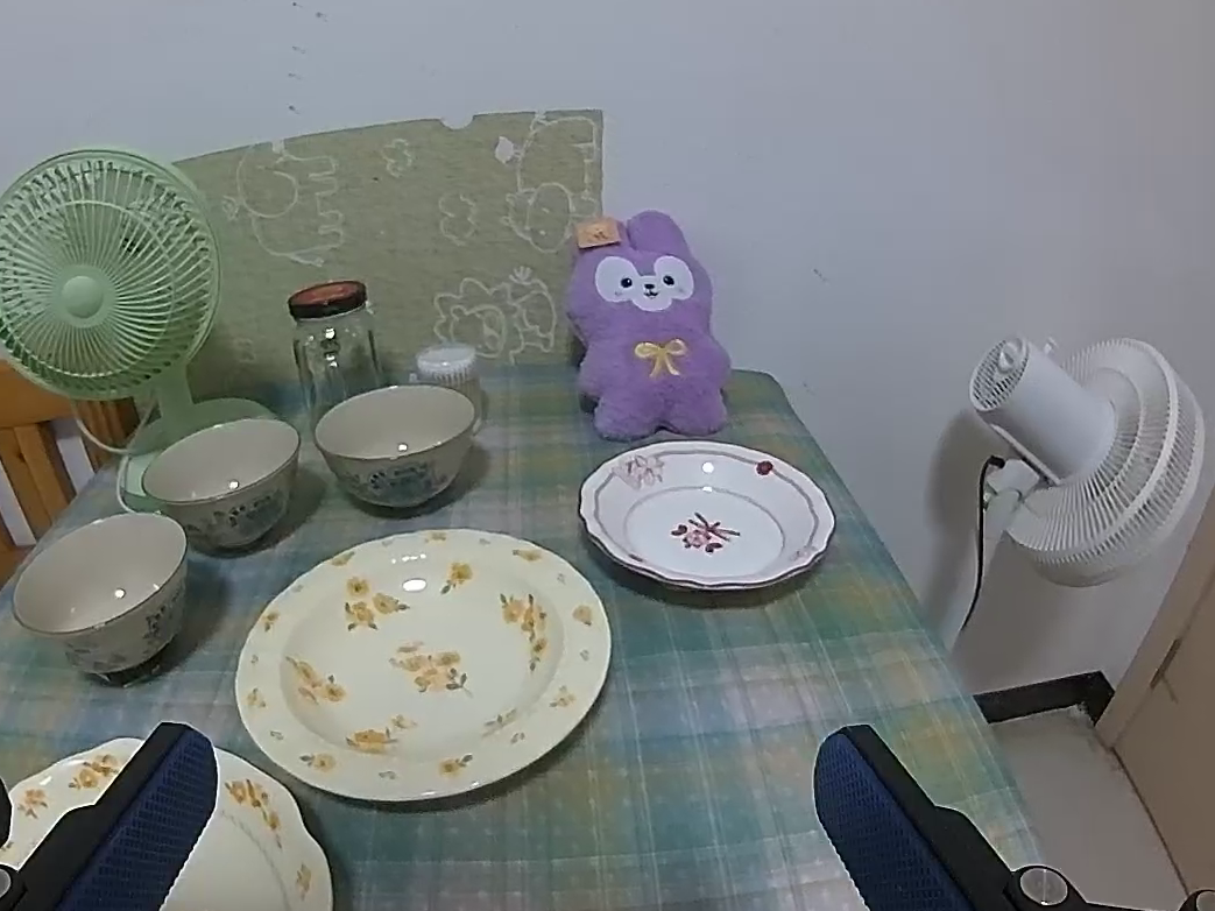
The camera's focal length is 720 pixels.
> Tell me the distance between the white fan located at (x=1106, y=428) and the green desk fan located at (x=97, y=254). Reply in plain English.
Close to 92.8 centimeters.
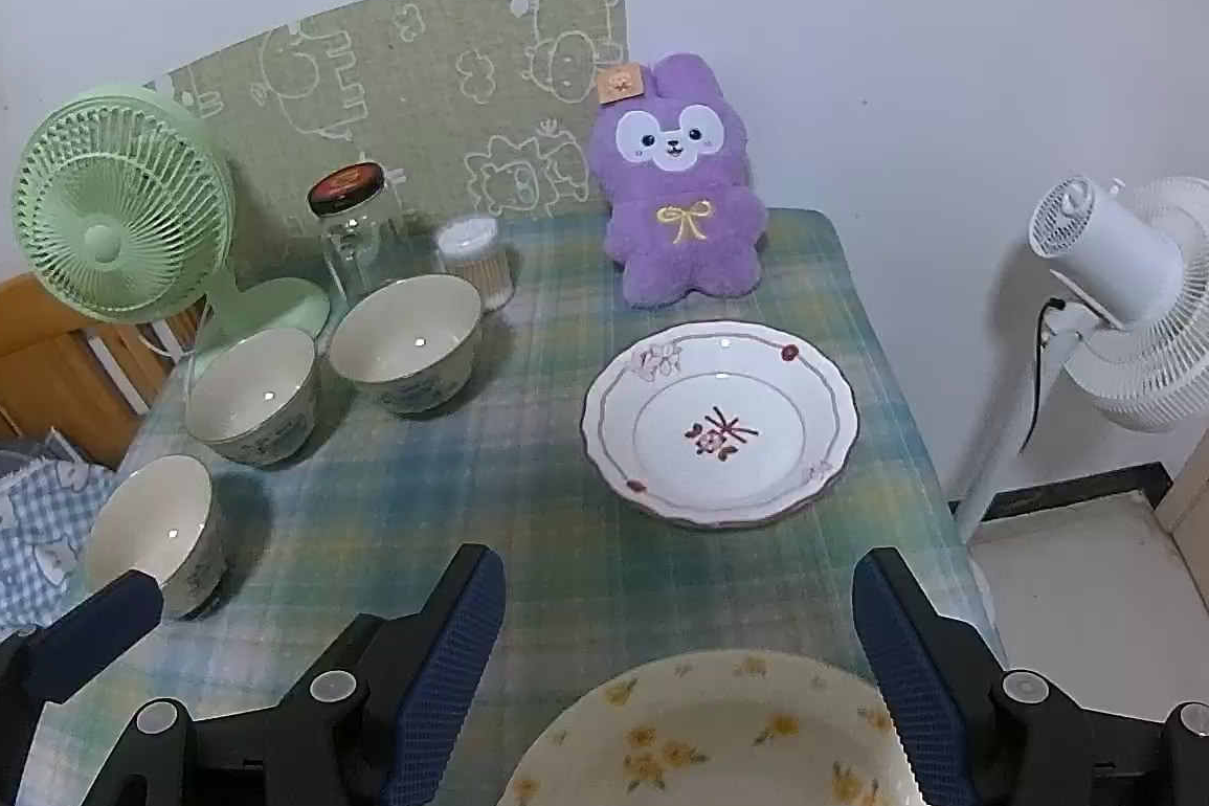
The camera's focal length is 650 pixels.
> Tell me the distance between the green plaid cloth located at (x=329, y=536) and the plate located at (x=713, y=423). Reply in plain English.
Close to 28.2 centimeters.
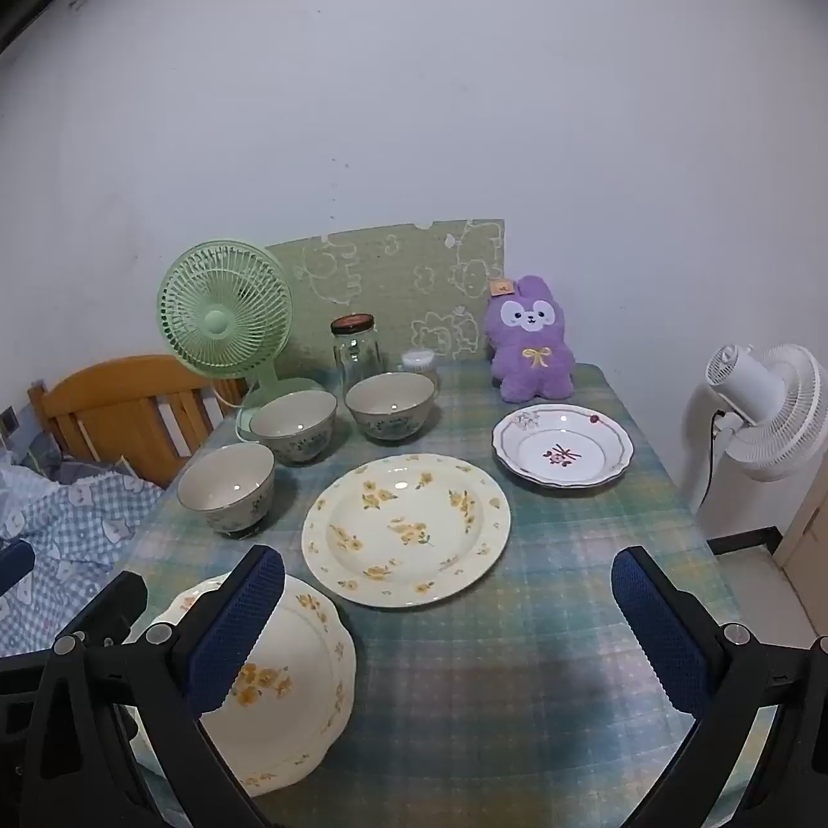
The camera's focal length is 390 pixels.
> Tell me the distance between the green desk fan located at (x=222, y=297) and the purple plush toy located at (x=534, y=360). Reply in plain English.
Close to 46.6 centimeters.
